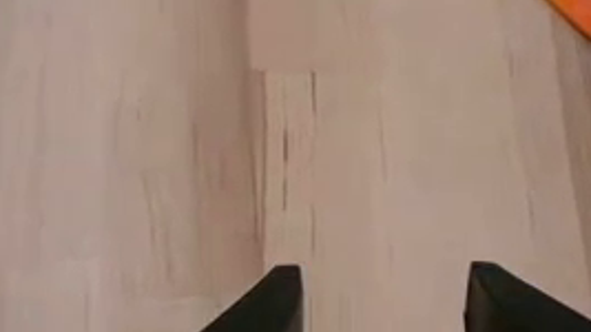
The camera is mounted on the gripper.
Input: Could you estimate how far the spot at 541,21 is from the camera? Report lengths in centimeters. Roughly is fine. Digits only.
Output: 26
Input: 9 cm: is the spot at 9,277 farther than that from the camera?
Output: Yes
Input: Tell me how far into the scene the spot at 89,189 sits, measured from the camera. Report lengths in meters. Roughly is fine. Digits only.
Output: 0.22
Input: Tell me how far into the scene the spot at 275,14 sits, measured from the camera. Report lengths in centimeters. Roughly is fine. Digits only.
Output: 24
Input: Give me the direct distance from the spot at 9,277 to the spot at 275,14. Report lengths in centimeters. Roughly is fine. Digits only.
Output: 12
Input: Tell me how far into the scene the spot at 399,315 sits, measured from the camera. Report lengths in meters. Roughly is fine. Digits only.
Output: 0.22
